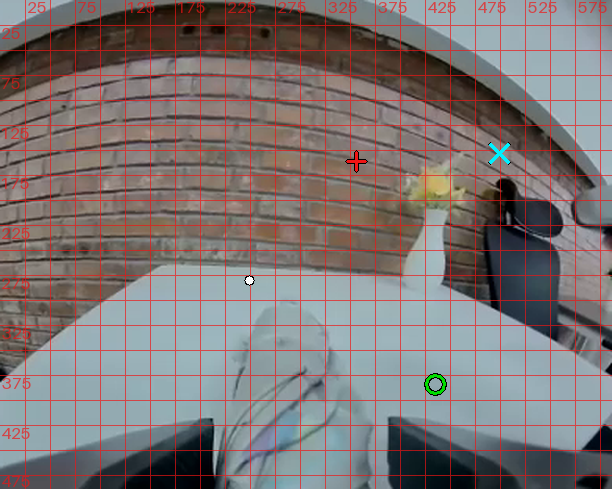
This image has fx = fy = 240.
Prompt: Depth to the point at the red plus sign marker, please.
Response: 0.654 meters.

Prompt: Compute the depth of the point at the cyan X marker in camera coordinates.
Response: 0.753 meters.

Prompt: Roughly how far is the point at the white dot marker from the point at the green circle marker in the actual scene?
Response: 0.409 meters.

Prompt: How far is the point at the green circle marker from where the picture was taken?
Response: 0.205 meters.

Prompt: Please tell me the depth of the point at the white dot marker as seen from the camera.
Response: 0.510 meters.

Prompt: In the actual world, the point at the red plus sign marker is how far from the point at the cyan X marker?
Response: 0.592 meters.

